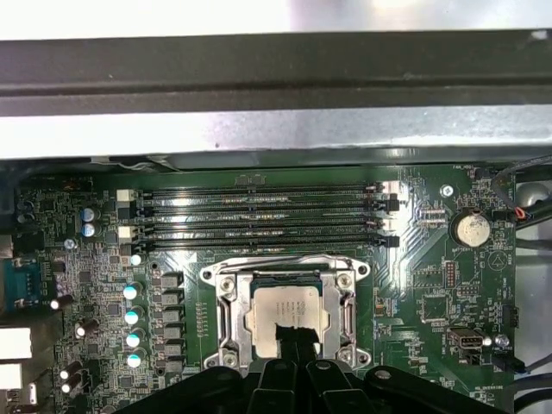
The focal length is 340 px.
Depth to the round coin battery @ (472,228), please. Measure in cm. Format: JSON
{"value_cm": 20}
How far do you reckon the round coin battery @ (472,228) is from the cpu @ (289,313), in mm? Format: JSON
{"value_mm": 121}
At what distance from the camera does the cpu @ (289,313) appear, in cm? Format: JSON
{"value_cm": 20}
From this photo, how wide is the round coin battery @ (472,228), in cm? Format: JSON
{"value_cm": 2}
